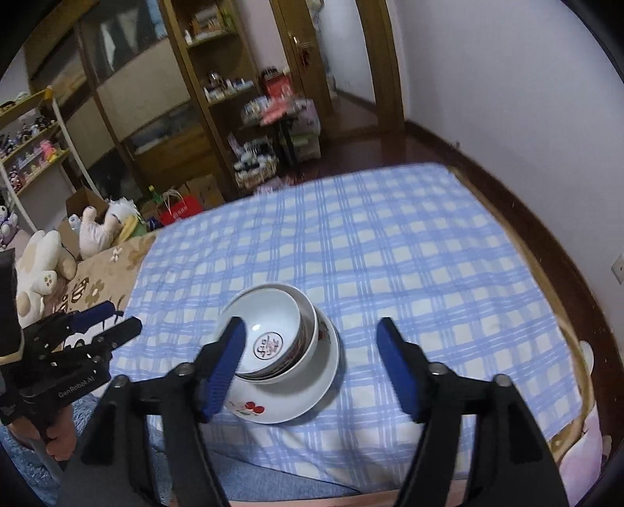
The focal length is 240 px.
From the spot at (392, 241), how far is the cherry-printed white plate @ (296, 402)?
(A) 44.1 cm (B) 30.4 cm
B

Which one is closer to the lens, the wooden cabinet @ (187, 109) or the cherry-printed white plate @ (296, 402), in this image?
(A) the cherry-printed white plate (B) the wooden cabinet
A

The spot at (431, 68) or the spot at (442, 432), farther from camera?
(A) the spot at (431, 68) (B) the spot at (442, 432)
A

